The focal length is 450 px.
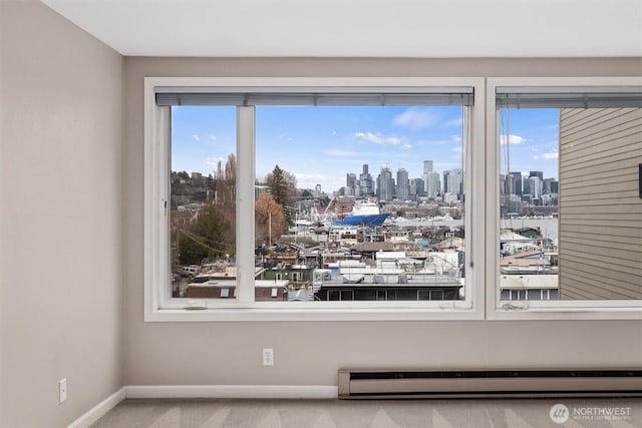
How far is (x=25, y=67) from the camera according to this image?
7.51ft

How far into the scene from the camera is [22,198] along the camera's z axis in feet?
7.48

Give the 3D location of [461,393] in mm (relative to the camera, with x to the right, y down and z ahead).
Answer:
(1009, 1285, 3232)

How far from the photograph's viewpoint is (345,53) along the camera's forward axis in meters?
3.20

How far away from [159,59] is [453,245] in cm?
260

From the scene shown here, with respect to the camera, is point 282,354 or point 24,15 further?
point 282,354

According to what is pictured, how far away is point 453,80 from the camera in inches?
129

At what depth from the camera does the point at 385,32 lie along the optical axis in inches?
110

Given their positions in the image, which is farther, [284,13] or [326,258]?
[326,258]

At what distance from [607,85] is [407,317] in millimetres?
2233

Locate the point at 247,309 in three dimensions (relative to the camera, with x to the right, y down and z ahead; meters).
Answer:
(-0.55, 0.72, 3.39)

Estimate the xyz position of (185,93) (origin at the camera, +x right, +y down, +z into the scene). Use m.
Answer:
(-1.01, -0.89, 3.35)

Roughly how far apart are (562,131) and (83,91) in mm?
3403

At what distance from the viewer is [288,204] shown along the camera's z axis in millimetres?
3500

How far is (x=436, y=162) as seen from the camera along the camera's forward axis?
3488 mm

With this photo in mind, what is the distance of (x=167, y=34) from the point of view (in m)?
2.86

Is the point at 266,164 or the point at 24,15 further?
the point at 266,164

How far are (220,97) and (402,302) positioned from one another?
2.06 m

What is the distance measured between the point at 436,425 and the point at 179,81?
9.62ft

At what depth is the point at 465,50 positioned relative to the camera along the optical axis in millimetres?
3137

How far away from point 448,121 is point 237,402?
2.60 m
